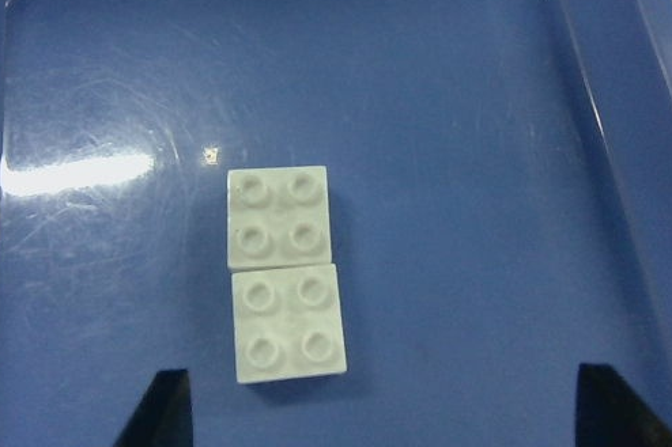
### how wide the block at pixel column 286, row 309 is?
roughly 3.1 centimetres

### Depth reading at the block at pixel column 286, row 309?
roughly 18.9 centimetres

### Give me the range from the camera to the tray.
roughly 24.7 centimetres

